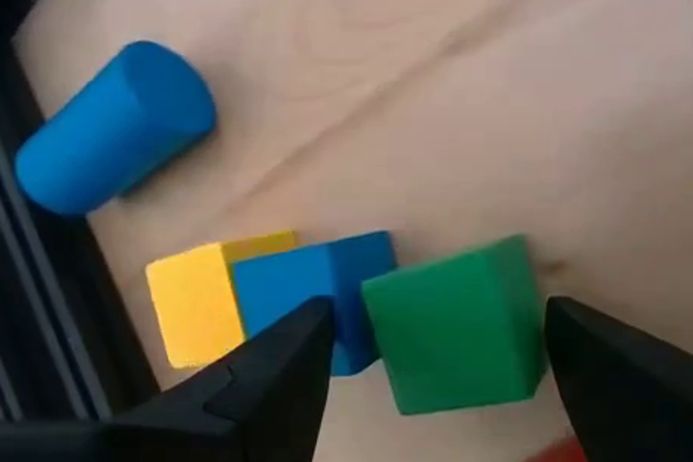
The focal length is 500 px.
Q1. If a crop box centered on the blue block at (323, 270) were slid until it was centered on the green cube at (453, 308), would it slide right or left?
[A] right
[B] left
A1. [A]

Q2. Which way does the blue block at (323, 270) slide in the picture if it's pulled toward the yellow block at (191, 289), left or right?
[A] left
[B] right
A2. [A]

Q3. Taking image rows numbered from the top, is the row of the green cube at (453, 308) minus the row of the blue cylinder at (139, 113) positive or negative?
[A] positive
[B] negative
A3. [A]

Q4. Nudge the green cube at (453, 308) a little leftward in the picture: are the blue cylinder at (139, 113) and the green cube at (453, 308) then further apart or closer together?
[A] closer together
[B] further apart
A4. [A]

